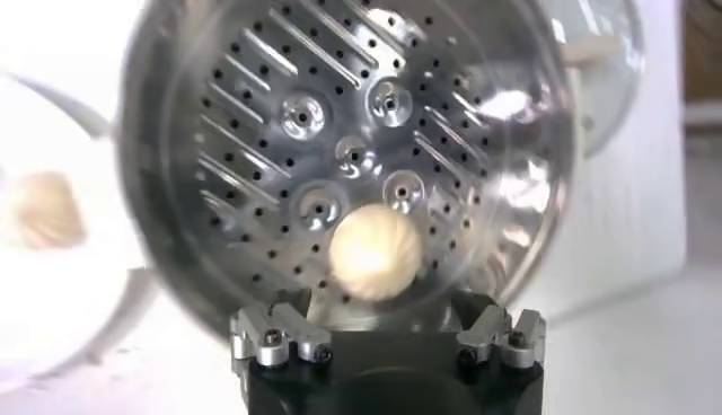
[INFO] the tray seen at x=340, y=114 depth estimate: 11.8in.
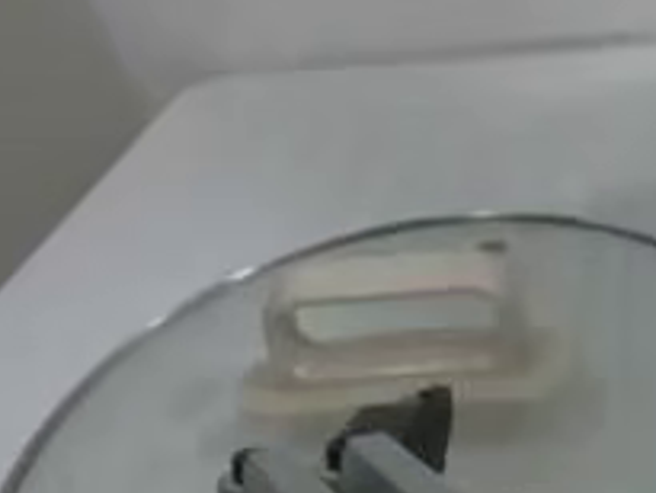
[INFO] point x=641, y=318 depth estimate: 16.7in.
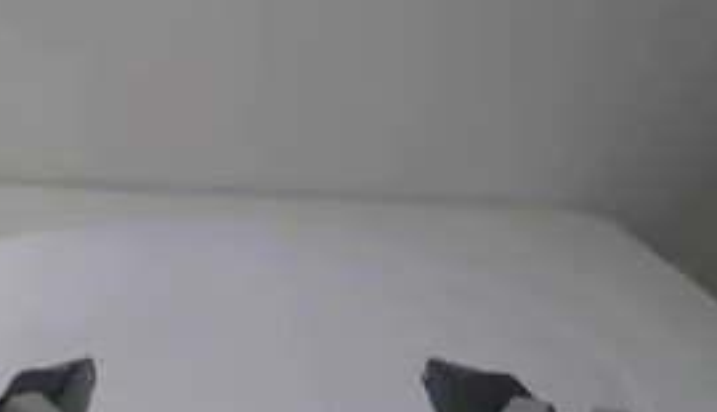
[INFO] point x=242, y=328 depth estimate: 15.6in.
